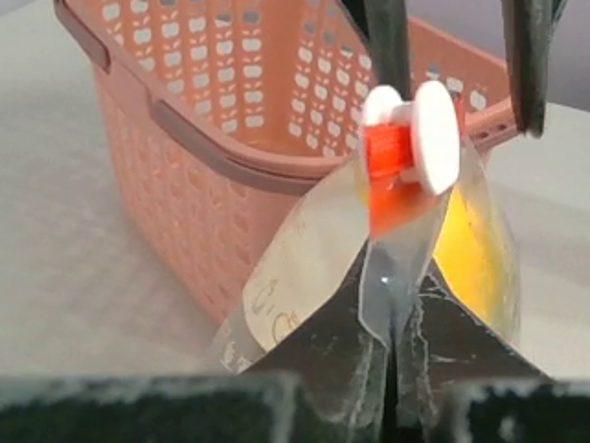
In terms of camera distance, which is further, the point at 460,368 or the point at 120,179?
the point at 120,179

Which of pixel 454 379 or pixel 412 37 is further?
pixel 412 37

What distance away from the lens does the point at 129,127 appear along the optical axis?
0.449m

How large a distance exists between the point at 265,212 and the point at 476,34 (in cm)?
54.1

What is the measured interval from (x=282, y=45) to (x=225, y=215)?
246 mm

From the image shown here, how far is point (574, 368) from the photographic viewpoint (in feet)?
1.500

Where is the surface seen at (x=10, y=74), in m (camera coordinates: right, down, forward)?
(-0.266, -0.140, 0.712)

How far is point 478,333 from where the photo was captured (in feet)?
0.303

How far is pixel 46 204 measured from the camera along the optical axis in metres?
0.564

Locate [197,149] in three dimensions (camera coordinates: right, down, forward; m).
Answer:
(-0.045, -0.034, 0.345)

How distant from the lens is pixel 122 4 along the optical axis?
503mm

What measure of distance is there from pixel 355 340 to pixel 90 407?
0.059 m

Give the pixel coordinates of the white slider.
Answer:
(408, 131)

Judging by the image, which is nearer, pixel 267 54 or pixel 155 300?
pixel 155 300

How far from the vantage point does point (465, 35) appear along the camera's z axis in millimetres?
798

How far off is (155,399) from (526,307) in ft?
1.633

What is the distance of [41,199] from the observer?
22.35 inches

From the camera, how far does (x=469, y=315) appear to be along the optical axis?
9.9cm
